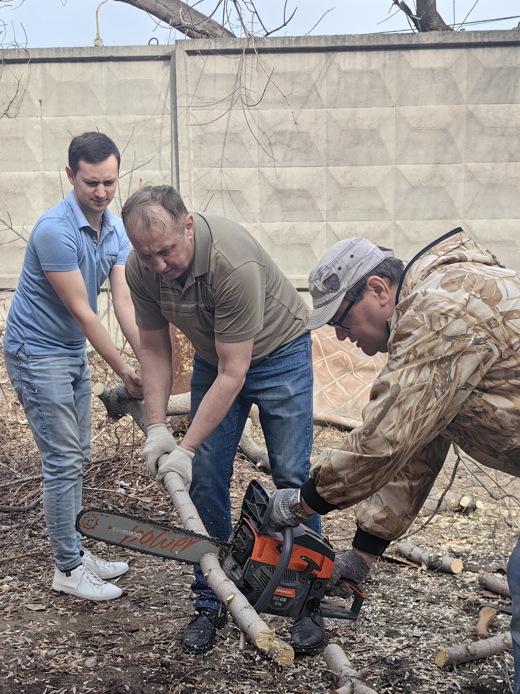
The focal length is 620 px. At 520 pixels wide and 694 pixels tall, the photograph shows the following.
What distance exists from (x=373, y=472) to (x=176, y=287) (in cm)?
106

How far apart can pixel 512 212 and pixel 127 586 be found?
554 cm

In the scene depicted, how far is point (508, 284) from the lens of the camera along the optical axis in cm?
164

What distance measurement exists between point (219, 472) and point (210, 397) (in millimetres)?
505

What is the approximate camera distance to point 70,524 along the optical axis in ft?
9.22

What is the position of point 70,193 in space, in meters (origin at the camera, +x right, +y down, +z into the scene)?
(-0.85, -0.69, 2.80)

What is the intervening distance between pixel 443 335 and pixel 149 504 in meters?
2.85

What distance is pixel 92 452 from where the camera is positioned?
4649 mm

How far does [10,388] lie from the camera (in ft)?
20.2

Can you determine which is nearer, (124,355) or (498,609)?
(498,609)

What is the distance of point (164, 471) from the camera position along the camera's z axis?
89.2 inches

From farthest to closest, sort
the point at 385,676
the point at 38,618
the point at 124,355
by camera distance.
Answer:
the point at 124,355
the point at 38,618
the point at 385,676

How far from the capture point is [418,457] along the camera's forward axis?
214 centimetres

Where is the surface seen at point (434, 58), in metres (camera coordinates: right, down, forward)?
(1.82, -3.00, 6.55)

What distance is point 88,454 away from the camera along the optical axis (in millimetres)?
2983

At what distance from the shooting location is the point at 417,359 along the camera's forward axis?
5.15ft

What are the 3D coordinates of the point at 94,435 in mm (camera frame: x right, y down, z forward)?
(-1358, 724, 5089)

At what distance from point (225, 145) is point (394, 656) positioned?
5.56m

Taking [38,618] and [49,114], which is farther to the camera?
[49,114]

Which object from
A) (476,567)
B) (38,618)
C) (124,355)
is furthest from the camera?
(124,355)

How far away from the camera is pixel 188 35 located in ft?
22.7

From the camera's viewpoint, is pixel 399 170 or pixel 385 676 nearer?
pixel 385 676

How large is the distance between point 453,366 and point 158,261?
109cm
